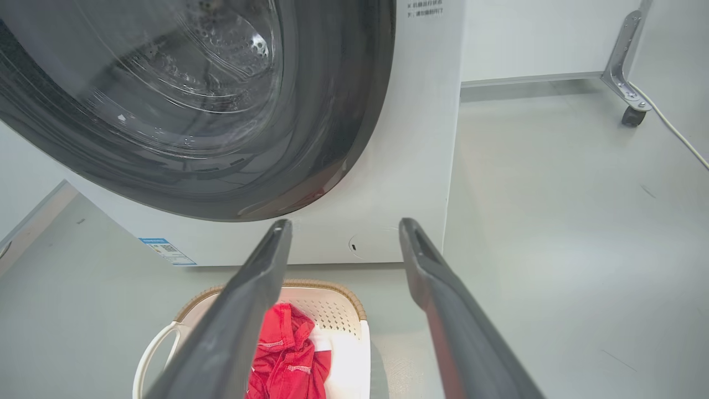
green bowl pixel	Green bowl not visible.
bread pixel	Not in this picture.
